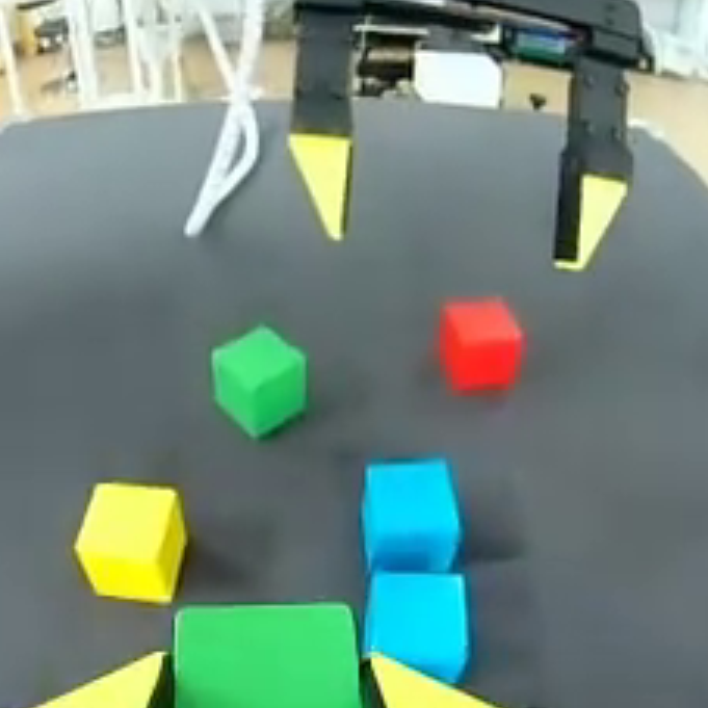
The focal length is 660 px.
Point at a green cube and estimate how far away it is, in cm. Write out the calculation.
Position in the image: (260, 369)
Edge pixels: (258, 329), (258, 435)
Apparent span = 435 - 329 = 106 px
True span ≈ 4.6 cm
Depth = focal length * true span / apparent span = 660 * 4.6 / 106 = 28.6 cm
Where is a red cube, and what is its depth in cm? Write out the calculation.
Position in the image: (475, 329)
Edge pixels: (481, 300), (481, 388)
Apparent span = 388 - 300 = 88 px
True span ≈ 4.2 cm
Depth = focal length * true span / apparent span = 660 * 4.2 / 88 = 31.5 cm
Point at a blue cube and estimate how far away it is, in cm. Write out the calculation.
Position in the image: (407, 494)
Edge pixels: (363, 516), (456, 516)
Apparent span = 456 - 363 = 93 px
True span ≈ 3.3 cm
Depth = focal length * true span / apparent span = 660 * 3.3 / 93 = 23.4 cm
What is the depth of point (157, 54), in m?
2.741
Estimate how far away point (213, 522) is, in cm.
25.7
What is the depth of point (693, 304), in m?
0.357
